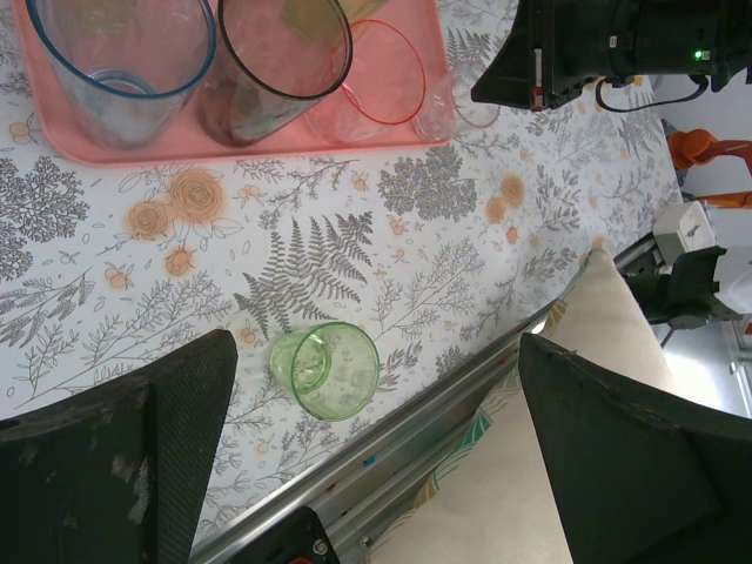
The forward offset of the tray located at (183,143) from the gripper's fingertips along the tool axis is 23.8 cm.
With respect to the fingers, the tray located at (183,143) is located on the left.
